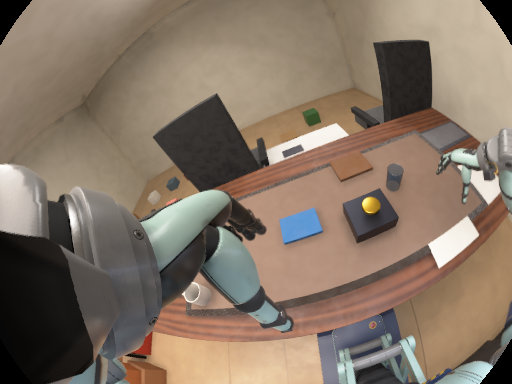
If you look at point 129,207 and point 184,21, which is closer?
point 184,21

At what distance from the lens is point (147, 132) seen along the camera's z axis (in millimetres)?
3530

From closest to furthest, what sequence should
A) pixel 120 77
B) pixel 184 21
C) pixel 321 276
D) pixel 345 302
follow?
pixel 345 302 → pixel 321 276 → pixel 184 21 → pixel 120 77

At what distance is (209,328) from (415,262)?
31.94 inches

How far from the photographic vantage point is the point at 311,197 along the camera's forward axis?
2.543ft

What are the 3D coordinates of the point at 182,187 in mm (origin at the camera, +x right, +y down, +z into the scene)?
(-1390, -85, 3165)

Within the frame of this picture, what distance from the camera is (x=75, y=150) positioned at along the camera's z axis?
2373mm

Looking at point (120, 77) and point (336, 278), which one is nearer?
point (336, 278)

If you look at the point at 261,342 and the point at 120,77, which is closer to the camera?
the point at 261,342

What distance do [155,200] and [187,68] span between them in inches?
107.45

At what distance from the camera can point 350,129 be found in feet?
7.178

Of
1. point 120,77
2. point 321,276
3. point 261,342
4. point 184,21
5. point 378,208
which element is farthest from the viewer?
point 120,77

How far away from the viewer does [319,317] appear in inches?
17.66

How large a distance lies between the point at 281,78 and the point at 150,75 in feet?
8.868

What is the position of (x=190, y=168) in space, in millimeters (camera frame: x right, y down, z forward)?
(-464, -167, 1194)

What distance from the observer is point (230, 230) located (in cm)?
20.5

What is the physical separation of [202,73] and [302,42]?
204.2 centimetres

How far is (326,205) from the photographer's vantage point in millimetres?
711

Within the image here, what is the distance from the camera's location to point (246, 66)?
2814 millimetres

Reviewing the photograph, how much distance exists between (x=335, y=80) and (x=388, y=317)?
4.014m

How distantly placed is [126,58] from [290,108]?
148.77 inches

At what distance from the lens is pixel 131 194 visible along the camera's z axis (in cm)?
379.7

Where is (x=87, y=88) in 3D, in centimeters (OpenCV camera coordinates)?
(-375.2, -230.5, 217.0)
